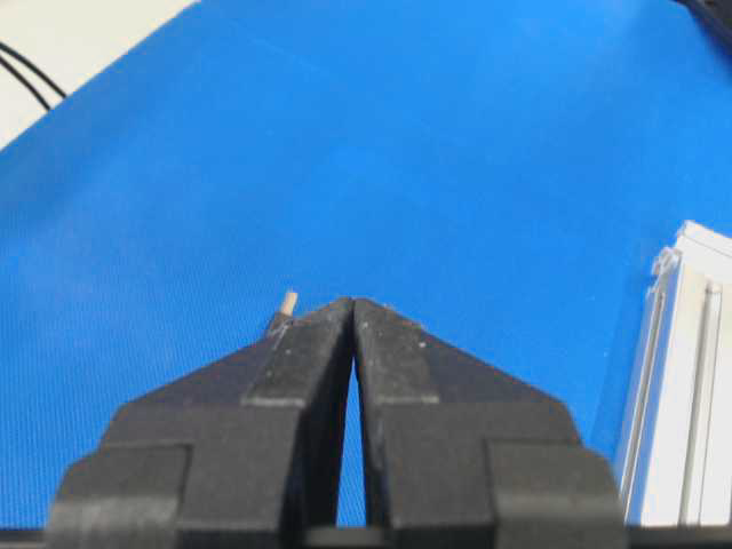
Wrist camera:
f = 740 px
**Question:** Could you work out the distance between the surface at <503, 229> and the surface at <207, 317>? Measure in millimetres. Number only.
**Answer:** 140

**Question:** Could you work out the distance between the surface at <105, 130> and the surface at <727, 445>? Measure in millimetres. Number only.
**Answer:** 268

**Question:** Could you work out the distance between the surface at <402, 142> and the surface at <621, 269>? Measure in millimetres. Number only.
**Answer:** 117

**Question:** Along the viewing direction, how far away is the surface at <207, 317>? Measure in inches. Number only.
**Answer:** 10.6

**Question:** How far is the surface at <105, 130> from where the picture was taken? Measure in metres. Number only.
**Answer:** 0.317

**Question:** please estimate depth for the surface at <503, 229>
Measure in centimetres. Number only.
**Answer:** 33.2

